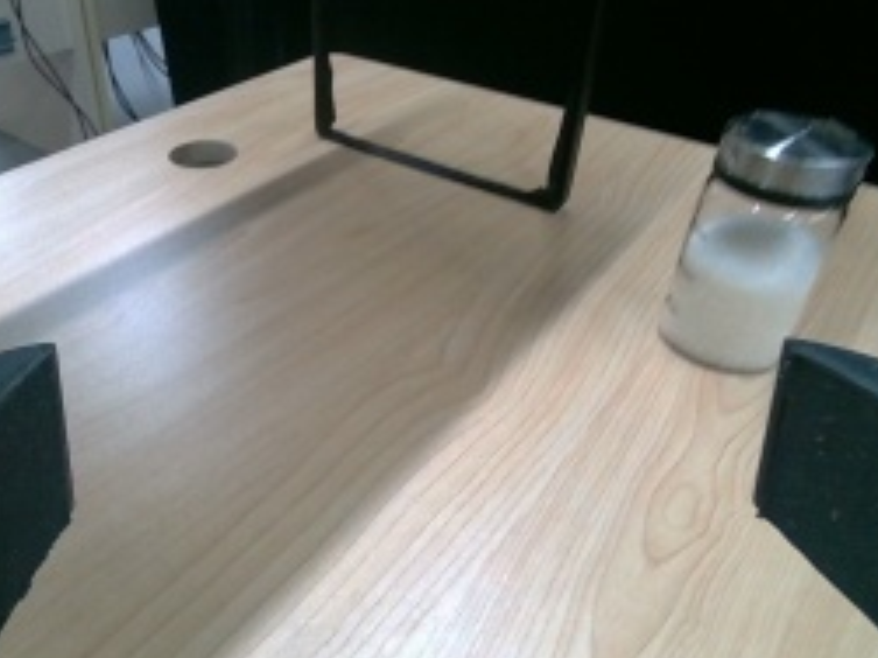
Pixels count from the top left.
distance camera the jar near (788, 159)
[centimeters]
31.2cm
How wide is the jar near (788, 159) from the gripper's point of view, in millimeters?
58mm
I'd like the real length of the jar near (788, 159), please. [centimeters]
11.9cm
